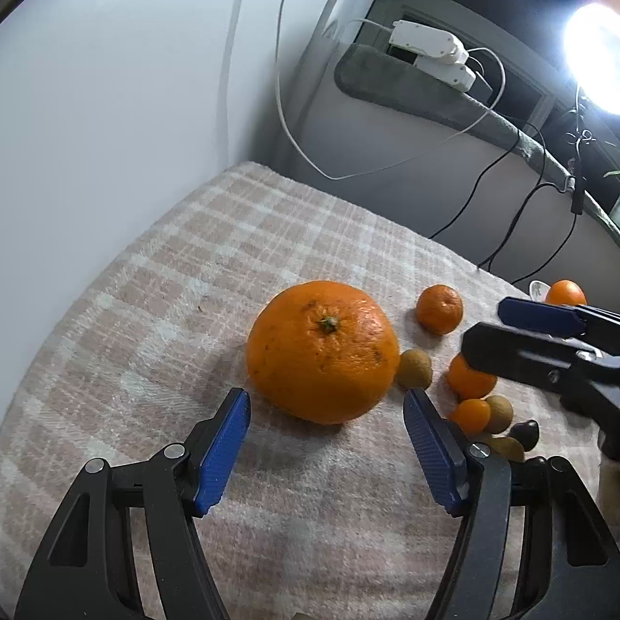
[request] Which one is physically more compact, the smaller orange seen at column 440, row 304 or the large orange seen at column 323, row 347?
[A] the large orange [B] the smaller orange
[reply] B
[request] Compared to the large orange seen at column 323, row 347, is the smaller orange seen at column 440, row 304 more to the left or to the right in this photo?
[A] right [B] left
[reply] A
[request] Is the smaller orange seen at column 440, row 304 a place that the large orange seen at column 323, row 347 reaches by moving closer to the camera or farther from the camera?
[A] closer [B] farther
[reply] B
